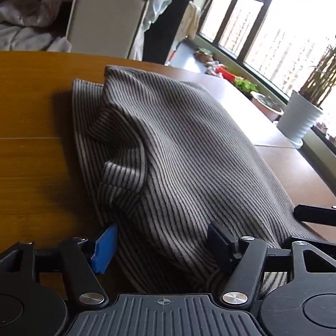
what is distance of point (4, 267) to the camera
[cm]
7.1 cm from the camera.
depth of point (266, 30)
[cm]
I'd estimate 236.6 cm.
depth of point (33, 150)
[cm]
It's about 19.5 cm away.
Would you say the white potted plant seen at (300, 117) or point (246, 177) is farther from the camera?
The white potted plant seen at (300, 117), by depth.
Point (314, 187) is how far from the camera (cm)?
Looks like 34.0 cm.
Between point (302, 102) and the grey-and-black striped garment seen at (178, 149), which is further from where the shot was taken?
Point (302, 102) is farther.
